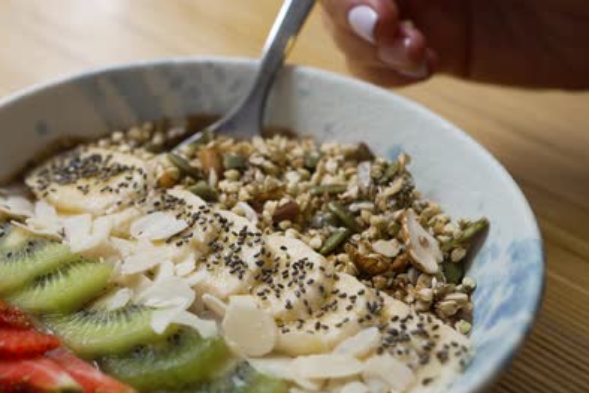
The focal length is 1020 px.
> At what distance from the camera does the coconut flake near (326,366) appear?
Options: 147 millimetres | 247 millimetres
247 millimetres
> Is it the banana slice near (91,181) or the point at (319,390) that's farther from the camera?
Options: the banana slice near (91,181) | the point at (319,390)
the banana slice near (91,181)
> Pick the farther one: the point at (546,48) or the point at (102,200).
Options: the point at (546,48) | the point at (102,200)
the point at (546,48)
